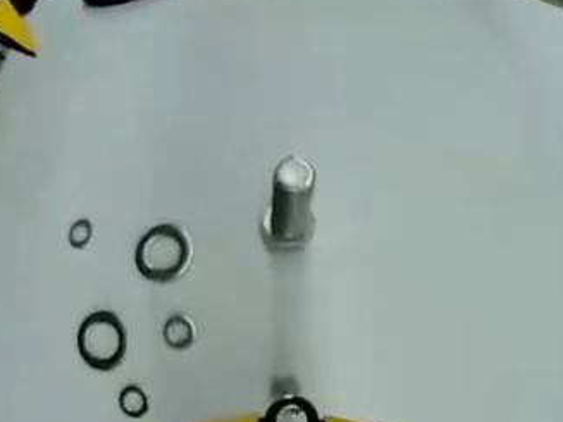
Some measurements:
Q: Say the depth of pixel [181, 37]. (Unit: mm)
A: Around 283 mm
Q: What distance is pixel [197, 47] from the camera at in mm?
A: Around 277 mm
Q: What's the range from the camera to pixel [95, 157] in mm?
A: Around 231 mm
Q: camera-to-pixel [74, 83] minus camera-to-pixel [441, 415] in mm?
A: Around 88 mm
